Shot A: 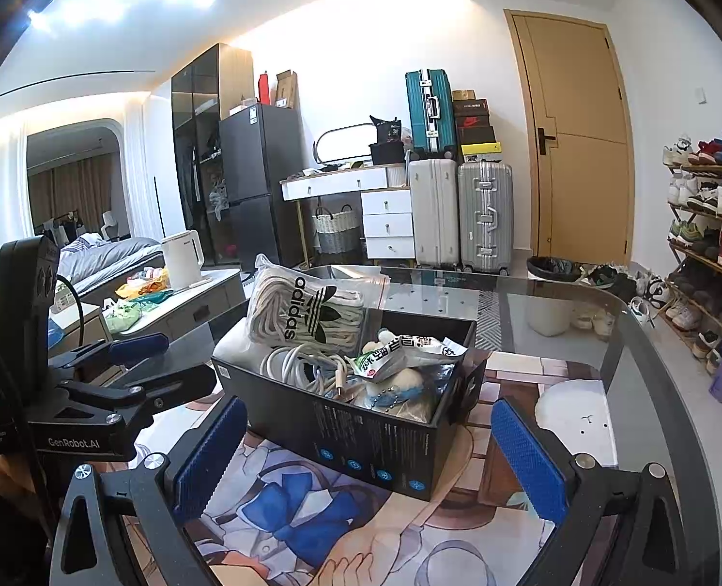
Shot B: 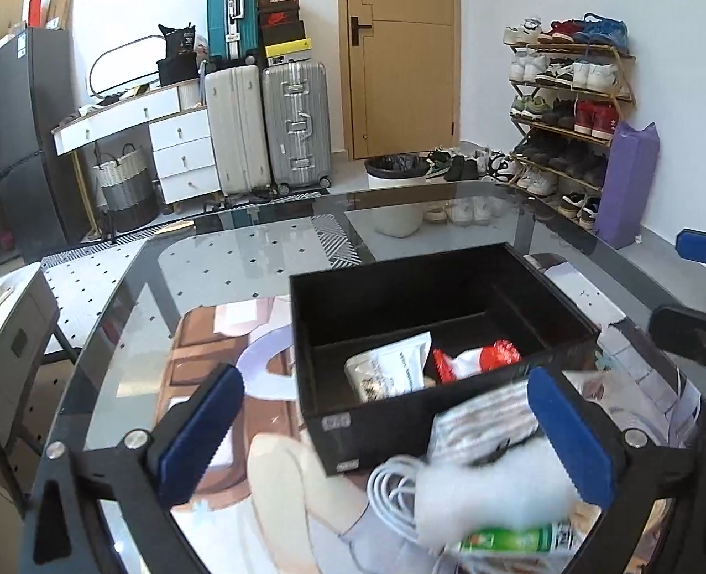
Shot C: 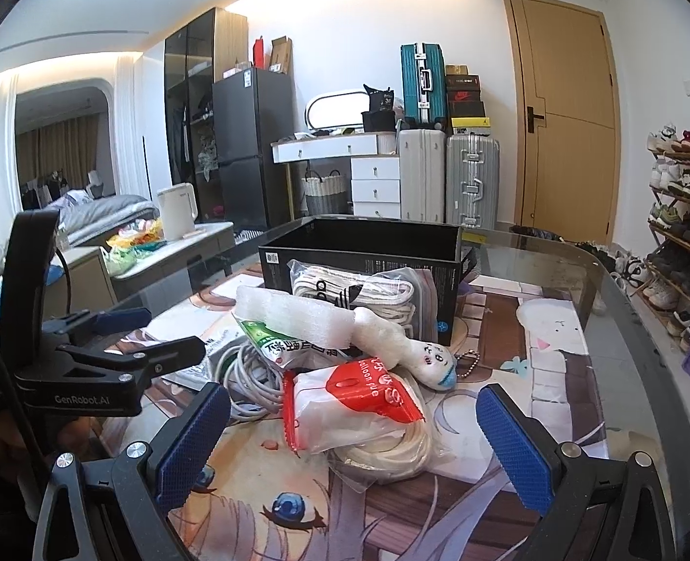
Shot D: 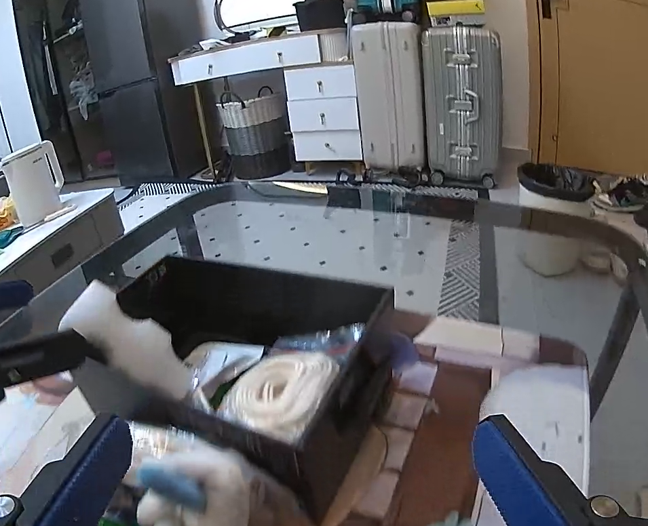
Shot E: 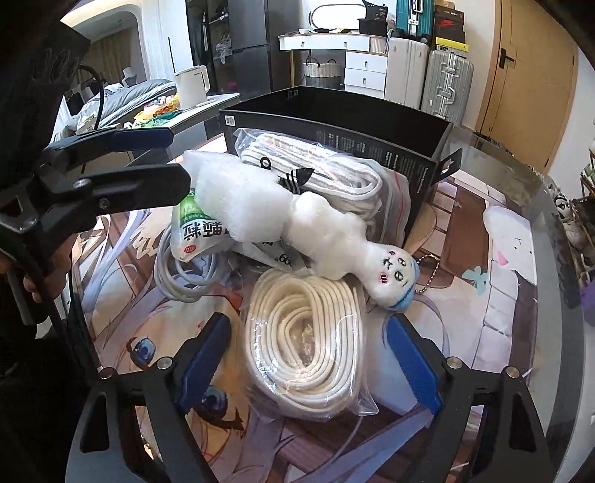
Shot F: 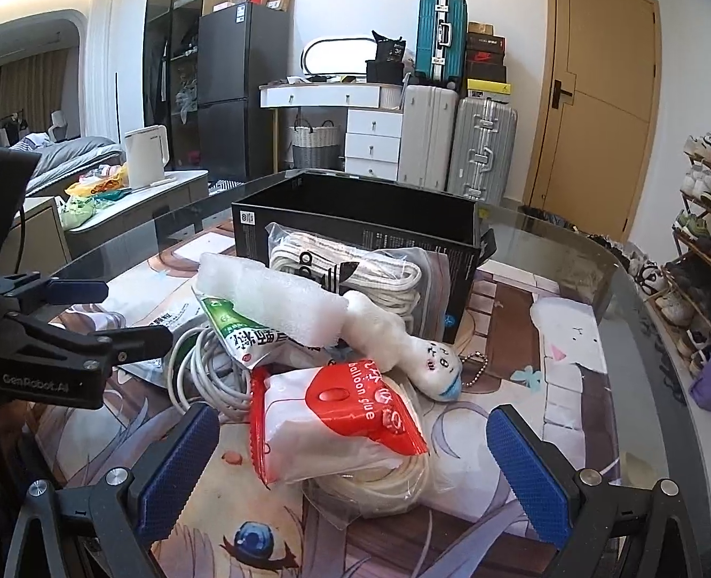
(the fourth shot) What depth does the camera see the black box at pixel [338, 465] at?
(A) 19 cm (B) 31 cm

A

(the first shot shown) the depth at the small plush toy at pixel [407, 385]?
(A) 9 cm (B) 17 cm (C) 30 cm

B

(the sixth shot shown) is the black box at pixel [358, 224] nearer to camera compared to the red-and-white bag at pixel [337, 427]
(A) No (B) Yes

A

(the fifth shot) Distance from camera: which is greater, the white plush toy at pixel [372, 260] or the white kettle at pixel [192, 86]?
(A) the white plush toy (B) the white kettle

B

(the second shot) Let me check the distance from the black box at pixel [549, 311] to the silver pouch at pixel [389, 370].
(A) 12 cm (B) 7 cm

A

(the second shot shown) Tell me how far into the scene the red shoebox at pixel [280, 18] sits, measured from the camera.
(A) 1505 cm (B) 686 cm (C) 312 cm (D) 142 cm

D

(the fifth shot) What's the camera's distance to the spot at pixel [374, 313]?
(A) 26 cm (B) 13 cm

B

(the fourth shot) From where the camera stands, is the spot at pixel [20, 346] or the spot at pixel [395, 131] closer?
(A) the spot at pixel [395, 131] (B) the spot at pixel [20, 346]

B

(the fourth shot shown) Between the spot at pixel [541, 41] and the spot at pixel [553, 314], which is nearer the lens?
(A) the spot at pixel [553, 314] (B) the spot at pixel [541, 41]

A

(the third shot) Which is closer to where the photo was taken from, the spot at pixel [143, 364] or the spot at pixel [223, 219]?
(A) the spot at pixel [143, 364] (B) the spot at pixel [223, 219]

A

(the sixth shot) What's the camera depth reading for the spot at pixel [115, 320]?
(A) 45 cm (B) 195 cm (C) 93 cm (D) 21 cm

D

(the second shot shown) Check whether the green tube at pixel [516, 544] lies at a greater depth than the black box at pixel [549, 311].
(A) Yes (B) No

B

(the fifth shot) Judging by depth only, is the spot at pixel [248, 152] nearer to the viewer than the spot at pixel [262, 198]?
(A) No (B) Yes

A

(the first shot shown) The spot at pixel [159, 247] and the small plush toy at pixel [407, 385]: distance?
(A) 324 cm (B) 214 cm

B

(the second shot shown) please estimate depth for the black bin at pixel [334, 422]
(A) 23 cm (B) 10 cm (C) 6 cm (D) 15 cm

D

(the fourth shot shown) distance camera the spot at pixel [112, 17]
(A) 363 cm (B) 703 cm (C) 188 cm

C

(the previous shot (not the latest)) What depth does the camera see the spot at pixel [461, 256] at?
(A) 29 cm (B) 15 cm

B

